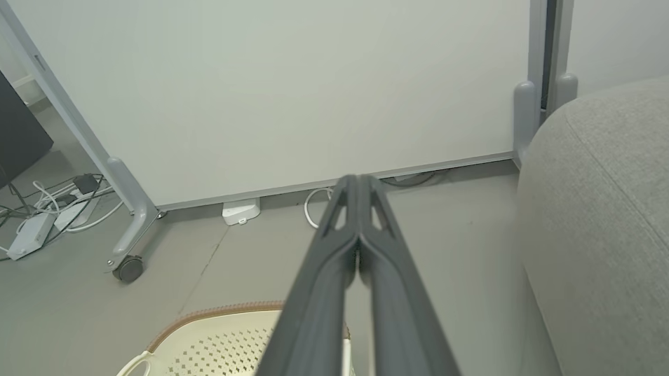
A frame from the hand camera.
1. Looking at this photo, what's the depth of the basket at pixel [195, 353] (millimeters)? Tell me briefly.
In camera coordinates, the basket at pixel [195, 353] has a depth of 547 mm.
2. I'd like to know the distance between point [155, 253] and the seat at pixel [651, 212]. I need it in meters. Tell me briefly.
Measured in 3D, the distance from point [155, 253] to the seat at pixel [651, 212] is 1.001 m.
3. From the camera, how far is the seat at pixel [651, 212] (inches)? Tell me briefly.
The seat at pixel [651, 212] lies at roughly 9.1 in from the camera.
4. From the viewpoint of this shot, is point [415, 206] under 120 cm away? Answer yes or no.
Yes
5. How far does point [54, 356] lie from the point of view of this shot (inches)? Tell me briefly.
The depth of point [54, 356] is 29.6 in.
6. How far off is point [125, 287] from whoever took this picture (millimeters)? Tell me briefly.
The camera is separated from point [125, 287] by 860 mm.
